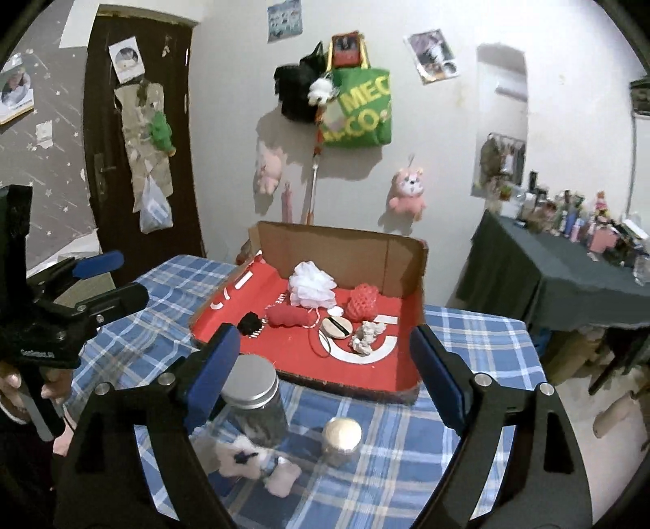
Could you tell me how far apart the small plush toy at pixel (x=259, y=462) and the tabletop at pixel (x=406, y=439) really are?
Answer: 18.2 centimeters.
What's the depth of the small plush toy at pixel (x=259, y=462) in this frame?
Answer: 20.9 centimeters.
Does the tabletop at pixel (x=406, y=439) sit beyond the 60 centimeters mark from the camera? Reply YES or NO.
Answer: NO.
camera to the point at (x=150, y=403) distance pls
Answer: 5.4 centimeters.
Give me the range from the camera to the point at (x=203, y=236).
Answer: 177.1 centimeters.
For this image, determine the depth of the point at (x=160, y=256).
Answer: 137.2 centimeters.
Under 300 centimeters from the camera, the point at (x=276, y=191)? Reply YES or NO.
Answer: YES.
